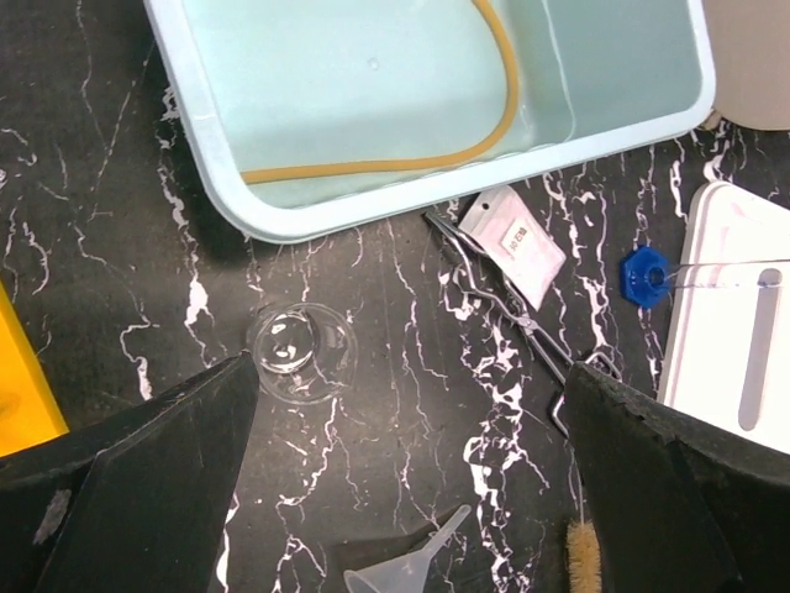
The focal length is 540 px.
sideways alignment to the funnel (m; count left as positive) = 0.006
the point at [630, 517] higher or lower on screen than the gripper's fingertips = lower
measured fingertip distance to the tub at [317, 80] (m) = 0.275
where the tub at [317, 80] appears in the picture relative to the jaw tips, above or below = above
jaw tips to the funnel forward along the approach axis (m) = 0.016
